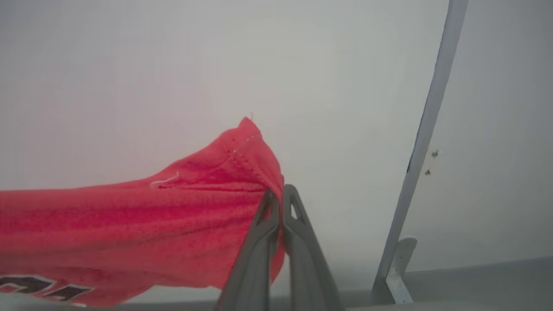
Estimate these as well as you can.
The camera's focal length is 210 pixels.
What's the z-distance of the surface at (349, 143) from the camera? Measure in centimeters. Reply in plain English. In this image, the depth of the surface at (349, 143) is roughly 27.9 cm.
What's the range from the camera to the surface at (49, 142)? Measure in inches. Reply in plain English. Along the camera's viewing axis, the surface at (49, 142) is 10.7 in out.
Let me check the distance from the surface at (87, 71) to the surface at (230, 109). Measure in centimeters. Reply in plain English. Going straight from the surface at (87, 71) to the surface at (230, 109) covers 15.8 cm.
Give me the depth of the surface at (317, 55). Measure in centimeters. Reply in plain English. The distance between the lens and the surface at (317, 55) is 23.0 cm.
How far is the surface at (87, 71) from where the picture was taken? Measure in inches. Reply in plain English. The camera sees the surface at (87, 71) at a depth of 8.8 in.
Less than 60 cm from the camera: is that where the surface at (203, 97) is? yes
